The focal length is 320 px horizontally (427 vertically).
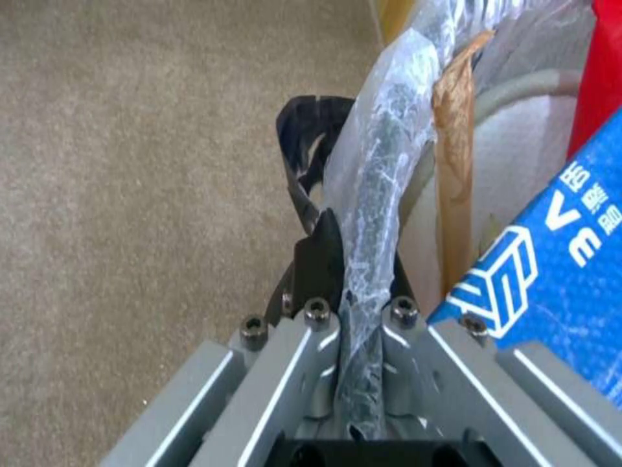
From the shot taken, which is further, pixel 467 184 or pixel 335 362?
pixel 467 184

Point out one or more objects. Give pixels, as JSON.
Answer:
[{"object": "clear plastic liner", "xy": [376, 195]}, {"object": "blue-white packet", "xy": [558, 272]}]

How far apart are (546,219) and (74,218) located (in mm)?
508

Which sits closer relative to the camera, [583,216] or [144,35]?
[583,216]

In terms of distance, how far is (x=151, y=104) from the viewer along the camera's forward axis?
50.5 cm

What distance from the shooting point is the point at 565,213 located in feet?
0.369

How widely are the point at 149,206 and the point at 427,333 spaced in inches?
17.99

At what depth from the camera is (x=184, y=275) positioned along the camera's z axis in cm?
43.7

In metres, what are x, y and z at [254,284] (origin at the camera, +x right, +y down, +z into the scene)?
(-0.081, 0.053, 0.459)

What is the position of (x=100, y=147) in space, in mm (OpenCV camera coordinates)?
(-309, -97, 463)

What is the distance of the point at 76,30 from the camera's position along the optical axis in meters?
0.512

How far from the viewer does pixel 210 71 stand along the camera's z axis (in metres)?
0.553

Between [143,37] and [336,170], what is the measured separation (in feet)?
1.837

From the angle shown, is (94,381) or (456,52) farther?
(94,381)

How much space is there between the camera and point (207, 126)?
519 mm

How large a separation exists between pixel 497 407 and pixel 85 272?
475 millimetres

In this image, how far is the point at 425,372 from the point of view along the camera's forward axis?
85 millimetres

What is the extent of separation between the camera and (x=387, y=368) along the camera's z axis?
9.4cm
